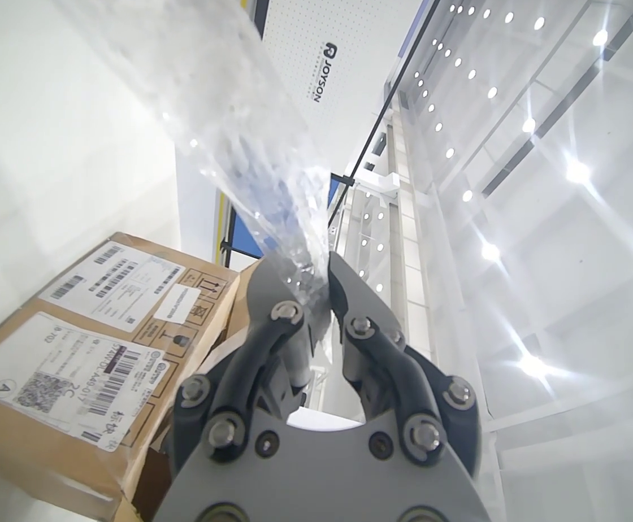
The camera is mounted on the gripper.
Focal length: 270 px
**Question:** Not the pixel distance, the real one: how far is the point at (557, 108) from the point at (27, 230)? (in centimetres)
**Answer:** about 571.9 cm

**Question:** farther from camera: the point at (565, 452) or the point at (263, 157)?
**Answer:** the point at (565, 452)

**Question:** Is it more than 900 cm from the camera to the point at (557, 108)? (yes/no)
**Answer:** no

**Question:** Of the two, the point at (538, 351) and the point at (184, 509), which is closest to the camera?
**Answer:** the point at (184, 509)

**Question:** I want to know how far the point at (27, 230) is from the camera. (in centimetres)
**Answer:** about 21.6 cm

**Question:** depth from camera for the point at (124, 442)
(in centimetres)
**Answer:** about 19.5 cm

